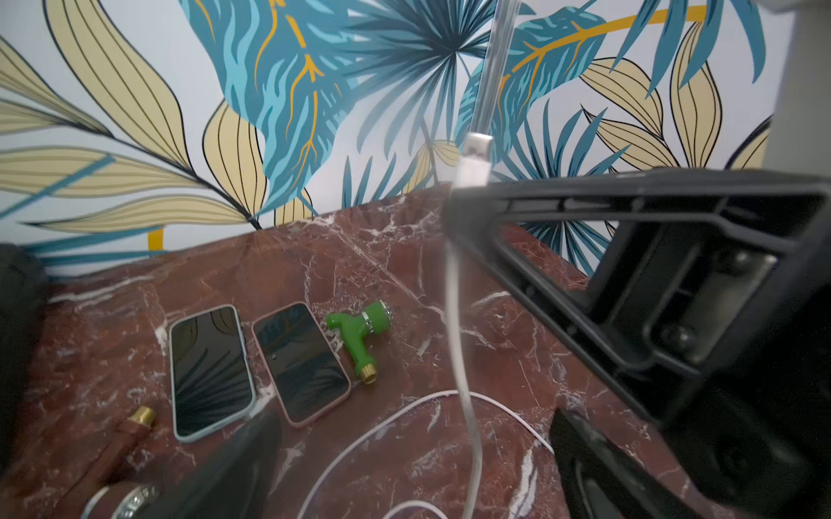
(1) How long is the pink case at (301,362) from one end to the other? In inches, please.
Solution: In real life, the pink case at (301,362) is about 6 inches long.
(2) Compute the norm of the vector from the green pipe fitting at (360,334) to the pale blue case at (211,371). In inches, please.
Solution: The Euclidean distance from the green pipe fitting at (360,334) to the pale blue case at (211,371) measures 7 inches.
